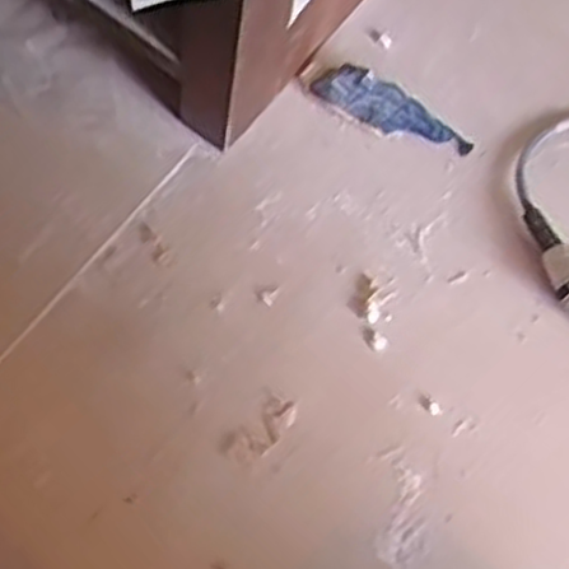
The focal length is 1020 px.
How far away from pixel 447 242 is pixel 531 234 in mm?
54

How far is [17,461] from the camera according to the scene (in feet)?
1.966

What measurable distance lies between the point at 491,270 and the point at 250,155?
0.177 metres

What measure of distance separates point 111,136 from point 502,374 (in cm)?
30.4

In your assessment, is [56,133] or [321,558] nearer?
[321,558]

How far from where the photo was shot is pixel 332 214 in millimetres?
693

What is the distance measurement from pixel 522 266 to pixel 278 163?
0.576 feet

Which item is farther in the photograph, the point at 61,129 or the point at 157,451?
the point at 61,129

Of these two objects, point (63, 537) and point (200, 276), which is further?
point (200, 276)

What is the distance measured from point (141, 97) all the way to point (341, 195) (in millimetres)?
154

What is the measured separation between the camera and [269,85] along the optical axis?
690mm

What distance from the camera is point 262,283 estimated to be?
26.20 inches

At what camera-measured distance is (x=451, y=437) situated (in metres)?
0.637

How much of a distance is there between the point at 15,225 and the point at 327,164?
213mm

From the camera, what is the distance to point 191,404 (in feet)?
2.062

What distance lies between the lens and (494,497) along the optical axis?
0.629m

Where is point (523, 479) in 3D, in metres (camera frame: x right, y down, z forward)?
(0.146, 0.119, 0.632)

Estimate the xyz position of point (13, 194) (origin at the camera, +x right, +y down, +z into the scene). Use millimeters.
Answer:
(-179, -60, 664)

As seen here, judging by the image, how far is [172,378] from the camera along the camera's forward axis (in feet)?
2.074

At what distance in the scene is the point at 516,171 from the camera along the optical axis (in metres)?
0.714

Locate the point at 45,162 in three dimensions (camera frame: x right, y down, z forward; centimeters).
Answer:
(-15.9, -8.1, 67.2)
